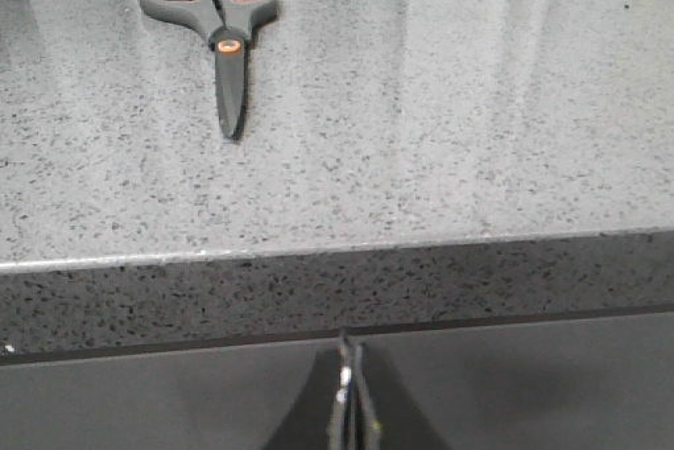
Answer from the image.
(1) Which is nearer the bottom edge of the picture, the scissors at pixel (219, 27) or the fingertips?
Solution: The fingertips are closer to the bottom edge than the scissors at pixel (219, 27).
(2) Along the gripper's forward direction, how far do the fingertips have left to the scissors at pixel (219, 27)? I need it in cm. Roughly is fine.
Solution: About 26 centimeters, forward only.
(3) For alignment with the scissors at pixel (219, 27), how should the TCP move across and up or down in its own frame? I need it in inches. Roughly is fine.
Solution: It's 3 inches to the left and 2 inches up in the gripper's frame.
